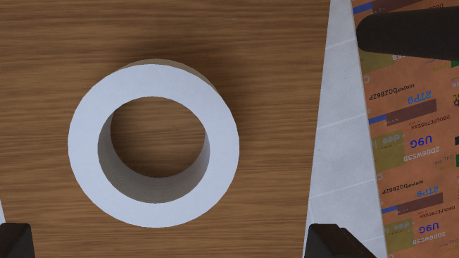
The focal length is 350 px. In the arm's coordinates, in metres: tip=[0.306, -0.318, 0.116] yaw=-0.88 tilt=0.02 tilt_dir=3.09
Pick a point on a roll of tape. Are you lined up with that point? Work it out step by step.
Roll of tape: at (136, 188)
Where the gripper would land: (175, 106)
Error right in the picture: about -0.029 m
Error up in the picture: about -0.057 m
Picture right, in the arm's axes = (cos(yaw), sin(yaw)) = (cos(-0.88), sin(-0.88)) = (0.637, -0.771)
Picture up, in the arm's axes = (-sin(yaw), cos(yaw)) = (0.771, 0.637)
Move = error right * picture right + error up * picture up = -0.029 * (0.637, -0.771) + (-0.057) * (0.771, 0.637) = (-0.062, -0.014) m
Goal = tip + move = (0.306, -0.318) + (-0.062, -0.014) = (0.244, -0.332) m
Length of the move = sqrt((-0.062)^2 + (-0.014)^2) = 0.064 m
Lined up (within 0.02 m)? 0.064 >= 0.02, so no
